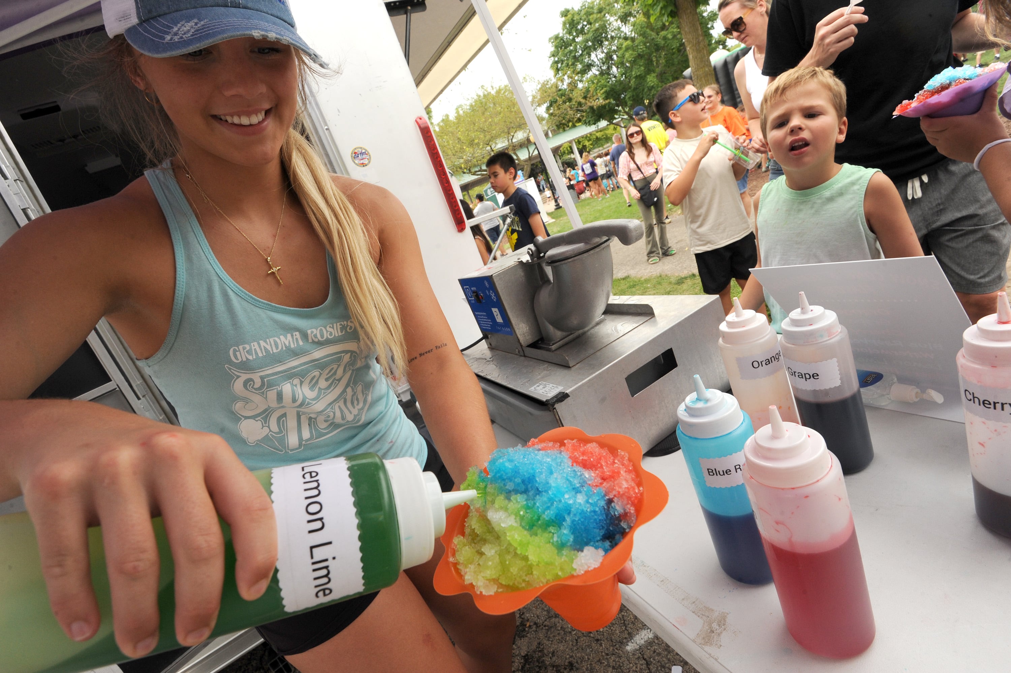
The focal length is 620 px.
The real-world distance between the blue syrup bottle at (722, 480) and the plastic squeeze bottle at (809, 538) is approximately 0.124 meters.
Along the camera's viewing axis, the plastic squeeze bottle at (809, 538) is 0.551 meters out.
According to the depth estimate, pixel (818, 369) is 0.760 meters from the camera.
